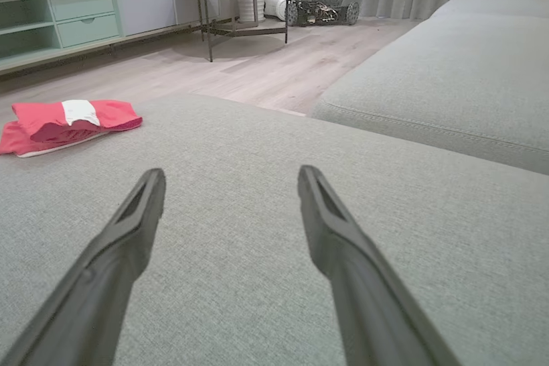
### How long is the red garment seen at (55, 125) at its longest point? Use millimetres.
183 mm.

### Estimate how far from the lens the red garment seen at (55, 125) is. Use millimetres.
385 mm.

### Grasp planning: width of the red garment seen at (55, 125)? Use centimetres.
5.8 cm.

